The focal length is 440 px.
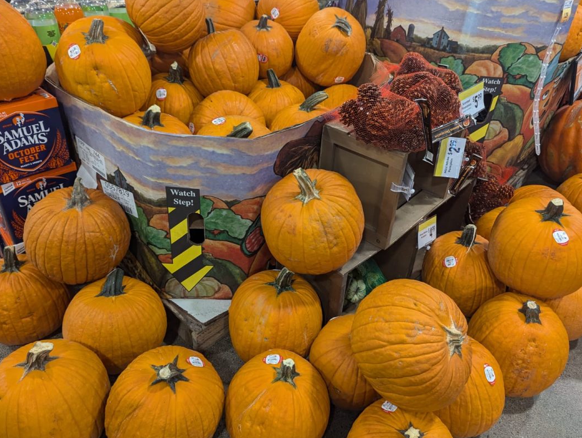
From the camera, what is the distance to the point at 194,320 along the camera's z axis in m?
1.78

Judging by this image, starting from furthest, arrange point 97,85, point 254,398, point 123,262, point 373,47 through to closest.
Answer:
point 373,47, point 123,262, point 97,85, point 254,398

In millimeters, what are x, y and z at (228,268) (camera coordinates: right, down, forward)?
(-262, 209, 1853)

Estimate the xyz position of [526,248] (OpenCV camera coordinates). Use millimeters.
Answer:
(927, 116, 1753)

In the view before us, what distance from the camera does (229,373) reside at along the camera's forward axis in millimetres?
1823

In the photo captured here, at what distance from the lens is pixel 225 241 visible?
5.83ft

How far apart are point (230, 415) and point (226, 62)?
4.95ft

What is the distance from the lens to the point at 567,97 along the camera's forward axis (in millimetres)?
3295

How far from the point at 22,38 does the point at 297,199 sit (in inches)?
46.3

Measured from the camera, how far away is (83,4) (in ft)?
9.11

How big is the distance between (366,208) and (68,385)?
1.20 m

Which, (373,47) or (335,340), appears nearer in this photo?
(335,340)

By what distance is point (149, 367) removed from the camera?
144cm

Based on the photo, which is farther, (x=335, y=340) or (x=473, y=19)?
(x=473, y=19)

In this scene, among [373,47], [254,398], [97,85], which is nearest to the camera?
[254,398]

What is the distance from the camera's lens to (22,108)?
5.56 feet

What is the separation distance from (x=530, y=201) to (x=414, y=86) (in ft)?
2.61

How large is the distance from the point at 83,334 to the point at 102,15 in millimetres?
1534

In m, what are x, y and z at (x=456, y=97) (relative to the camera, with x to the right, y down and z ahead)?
(0.58, -0.43, 1.56)

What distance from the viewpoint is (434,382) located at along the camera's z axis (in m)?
1.26

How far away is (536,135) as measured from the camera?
2561 millimetres

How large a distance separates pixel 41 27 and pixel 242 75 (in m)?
0.96

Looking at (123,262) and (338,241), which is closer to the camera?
(338,241)
